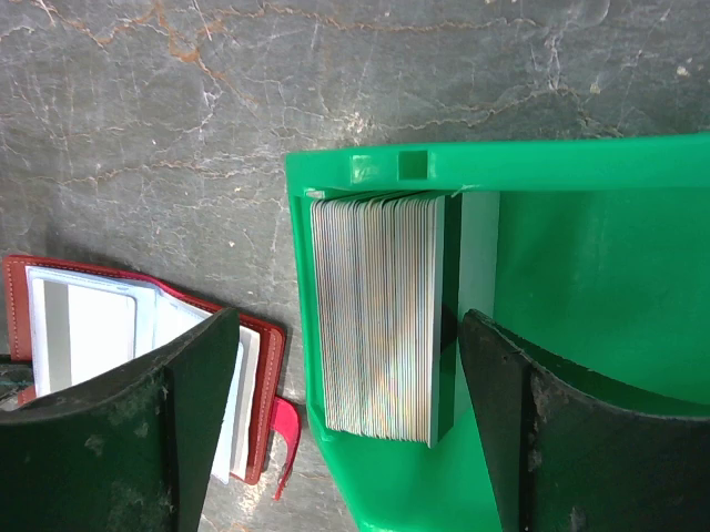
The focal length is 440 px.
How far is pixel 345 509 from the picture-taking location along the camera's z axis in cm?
24.1

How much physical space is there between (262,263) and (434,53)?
0.120 m

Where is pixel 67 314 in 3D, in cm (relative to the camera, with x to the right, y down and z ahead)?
(-16.1, 2.6, 24.2)

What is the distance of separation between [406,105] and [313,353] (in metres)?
0.105

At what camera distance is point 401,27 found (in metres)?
0.166

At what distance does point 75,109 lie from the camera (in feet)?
0.728

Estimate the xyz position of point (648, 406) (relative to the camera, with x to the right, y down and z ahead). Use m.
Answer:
(0.047, 0.022, 0.068)

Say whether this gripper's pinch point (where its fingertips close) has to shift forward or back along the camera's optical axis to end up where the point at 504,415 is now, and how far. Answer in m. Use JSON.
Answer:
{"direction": "back", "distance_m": 0.043}

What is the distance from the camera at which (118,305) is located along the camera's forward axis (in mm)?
232

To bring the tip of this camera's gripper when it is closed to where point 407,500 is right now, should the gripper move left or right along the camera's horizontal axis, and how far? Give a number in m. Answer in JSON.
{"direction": "right", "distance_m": 0.020}

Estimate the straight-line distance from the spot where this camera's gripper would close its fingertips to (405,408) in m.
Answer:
0.036

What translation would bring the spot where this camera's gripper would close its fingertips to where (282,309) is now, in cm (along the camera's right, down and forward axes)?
(-3.3, 0.3, 6.8)

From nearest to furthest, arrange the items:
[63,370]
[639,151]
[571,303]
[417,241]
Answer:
[639,151], [417,241], [571,303], [63,370]

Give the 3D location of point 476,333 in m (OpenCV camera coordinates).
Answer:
(0.037, 0.019, 0.129)

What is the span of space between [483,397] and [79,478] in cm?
9.8

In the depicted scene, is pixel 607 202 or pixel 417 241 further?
pixel 607 202

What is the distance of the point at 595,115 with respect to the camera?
0.506ft

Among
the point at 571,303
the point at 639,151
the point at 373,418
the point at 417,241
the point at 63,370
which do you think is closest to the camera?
the point at 639,151

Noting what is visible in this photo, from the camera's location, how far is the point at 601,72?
0.150m

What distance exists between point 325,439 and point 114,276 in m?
0.150

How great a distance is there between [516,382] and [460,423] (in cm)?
7.6

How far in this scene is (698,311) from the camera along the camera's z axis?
0.160 meters

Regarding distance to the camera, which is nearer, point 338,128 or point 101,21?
point 338,128

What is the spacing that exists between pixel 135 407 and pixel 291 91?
14.7 centimetres

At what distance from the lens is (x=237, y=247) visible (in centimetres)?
21.5

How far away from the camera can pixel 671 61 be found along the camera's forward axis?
0.143 metres
